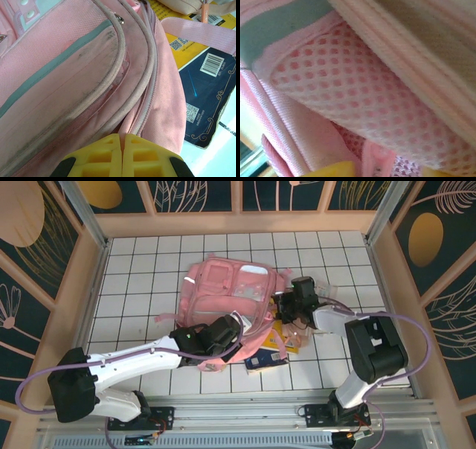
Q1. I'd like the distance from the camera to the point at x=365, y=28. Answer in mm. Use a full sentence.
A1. The point at x=365, y=28 lies at roughly 63 millimeters from the camera.

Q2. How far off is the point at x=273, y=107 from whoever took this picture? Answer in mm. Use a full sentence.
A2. The point at x=273, y=107 appears at a camera distance of 92 millimeters.

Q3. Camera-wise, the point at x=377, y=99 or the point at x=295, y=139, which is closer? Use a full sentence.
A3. Between the point at x=295, y=139 and the point at x=377, y=99, the nearer to the camera turns out to be the point at x=377, y=99.

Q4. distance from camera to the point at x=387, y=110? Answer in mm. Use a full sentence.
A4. The estimated depth of the point at x=387, y=110 from the camera is 70 millimeters.

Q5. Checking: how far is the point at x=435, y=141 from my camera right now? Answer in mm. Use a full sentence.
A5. The depth of the point at x=435, y=141 is 68 millimeters.

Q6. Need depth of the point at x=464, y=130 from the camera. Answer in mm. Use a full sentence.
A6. The picture puts the point at x=464, y=130 at a depth of 58 millimeters.

